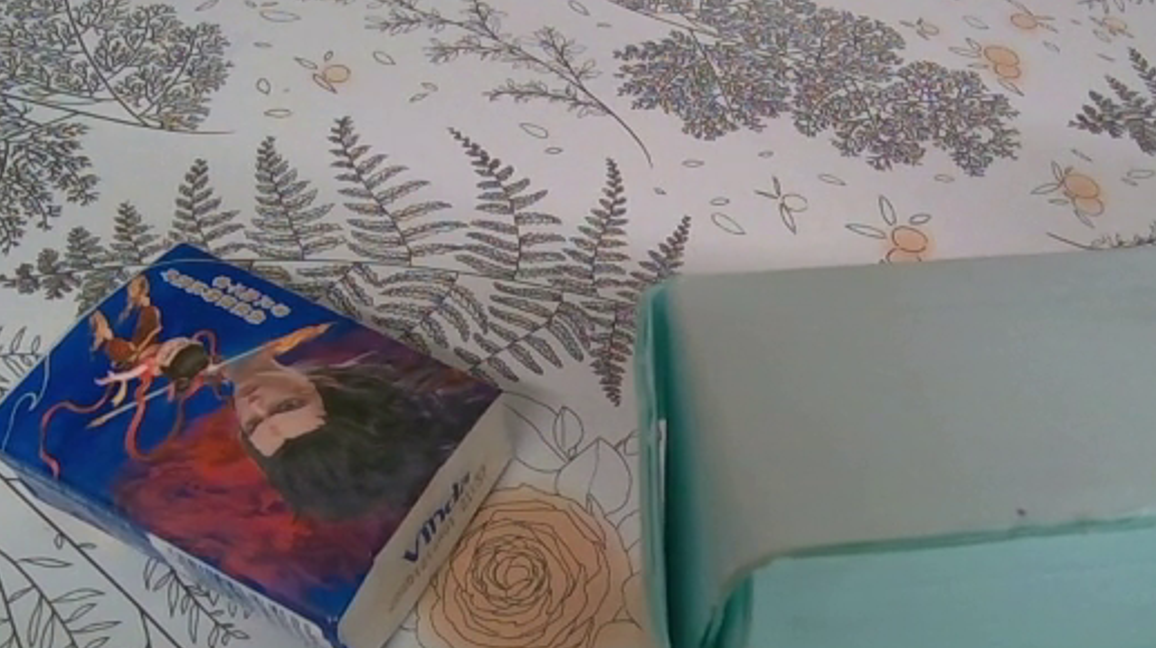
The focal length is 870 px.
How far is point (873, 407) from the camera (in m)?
0.066
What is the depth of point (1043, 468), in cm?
6.1
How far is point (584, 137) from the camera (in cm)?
23.8
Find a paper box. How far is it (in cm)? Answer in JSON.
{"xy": [215, 418], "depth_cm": 14.8}
